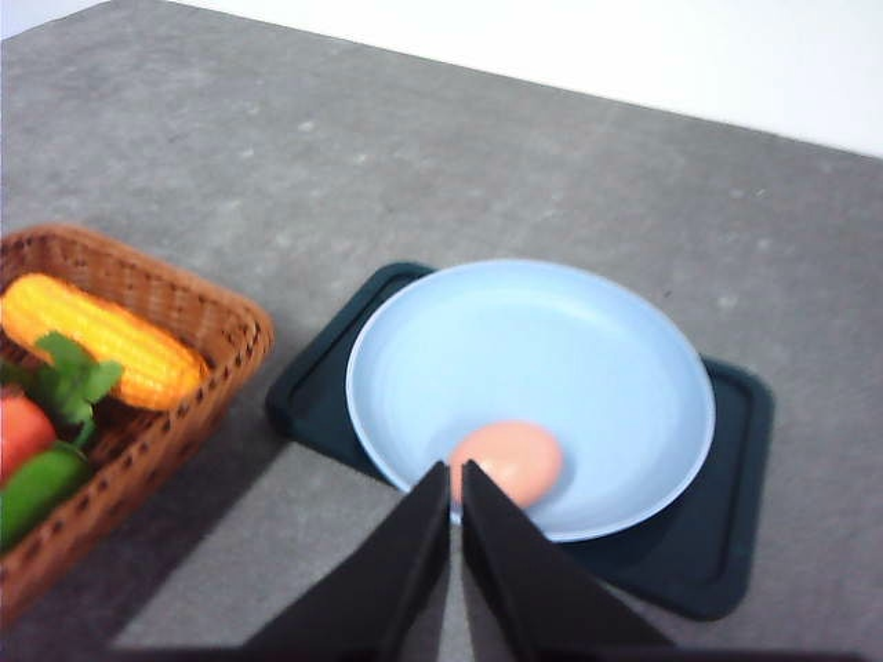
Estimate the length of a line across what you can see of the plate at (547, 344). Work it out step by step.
Physical size ≈ 19.6 cm
Edge pixels: (359, 335), (707, 451)
Size in pixels = √((707 - 359)² + (451 - 335)²) = 367 px
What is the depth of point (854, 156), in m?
0.592
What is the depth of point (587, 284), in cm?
40.4
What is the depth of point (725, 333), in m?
0.419
